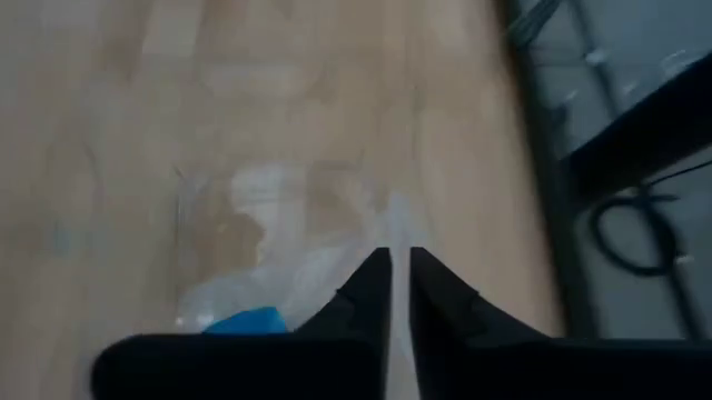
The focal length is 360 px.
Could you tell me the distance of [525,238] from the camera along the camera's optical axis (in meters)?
0.287

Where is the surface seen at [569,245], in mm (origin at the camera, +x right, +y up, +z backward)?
(165, -34, -280)

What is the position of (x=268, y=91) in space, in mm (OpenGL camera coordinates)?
(-76, 95, -308)

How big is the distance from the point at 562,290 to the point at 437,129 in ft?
0.535

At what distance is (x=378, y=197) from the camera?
0.284 metres

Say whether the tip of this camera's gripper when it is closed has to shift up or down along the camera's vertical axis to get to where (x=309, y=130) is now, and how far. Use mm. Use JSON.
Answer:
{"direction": "up", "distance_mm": 78}

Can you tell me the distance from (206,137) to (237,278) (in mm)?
116

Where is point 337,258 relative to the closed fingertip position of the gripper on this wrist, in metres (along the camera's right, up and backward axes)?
(-0.025, -0.022, -0.152)

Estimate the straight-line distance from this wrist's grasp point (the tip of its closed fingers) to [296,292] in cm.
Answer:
15.5

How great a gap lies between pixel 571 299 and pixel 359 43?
0.930ft

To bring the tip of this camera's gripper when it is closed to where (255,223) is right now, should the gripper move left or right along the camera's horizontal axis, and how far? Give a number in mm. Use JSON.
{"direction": "left", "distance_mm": 85}

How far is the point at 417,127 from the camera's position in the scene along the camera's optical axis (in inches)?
12.39

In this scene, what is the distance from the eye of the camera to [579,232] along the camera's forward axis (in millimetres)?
280

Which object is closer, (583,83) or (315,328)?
(315,328)

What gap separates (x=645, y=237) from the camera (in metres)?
1.220

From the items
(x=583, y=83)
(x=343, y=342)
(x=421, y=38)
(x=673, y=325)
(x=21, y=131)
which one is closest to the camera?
(x=343, y=342)

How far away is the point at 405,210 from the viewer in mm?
283

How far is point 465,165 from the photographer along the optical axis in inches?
12.05

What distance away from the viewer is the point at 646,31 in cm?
165.9

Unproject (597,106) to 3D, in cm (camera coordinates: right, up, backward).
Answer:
(95.5, 38.3, -142.3)

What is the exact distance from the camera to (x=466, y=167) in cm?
30.6

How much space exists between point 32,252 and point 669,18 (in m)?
2.440

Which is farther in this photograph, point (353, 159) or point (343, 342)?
point (353, 159)

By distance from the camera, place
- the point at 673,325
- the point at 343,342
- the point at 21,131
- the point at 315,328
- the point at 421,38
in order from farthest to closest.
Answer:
the point at 673,325 > the point at 421,38 > the point at 21,131 > the point at 315,328 > the point at 343,342

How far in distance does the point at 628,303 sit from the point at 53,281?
1.404 metres

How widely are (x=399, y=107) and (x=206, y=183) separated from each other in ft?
0.570
